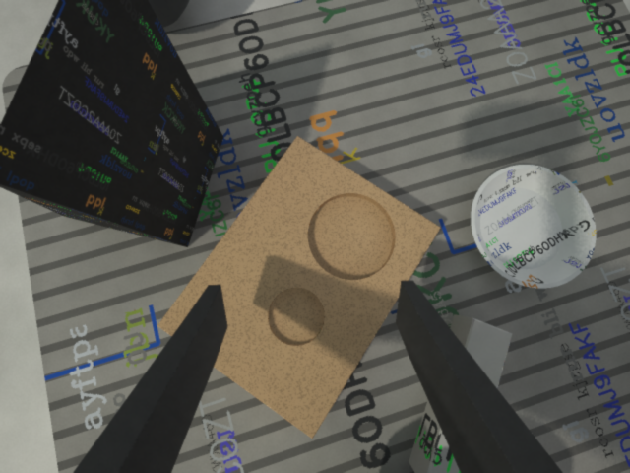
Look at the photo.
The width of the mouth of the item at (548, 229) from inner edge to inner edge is 3 in.
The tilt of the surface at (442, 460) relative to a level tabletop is 0 deg.
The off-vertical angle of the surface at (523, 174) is 41 deg.
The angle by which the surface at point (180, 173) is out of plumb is 0 deg.
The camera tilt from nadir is 10 deg.
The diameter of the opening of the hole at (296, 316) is 1 in.
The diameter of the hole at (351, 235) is 2 in.
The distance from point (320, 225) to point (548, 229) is 6 in.
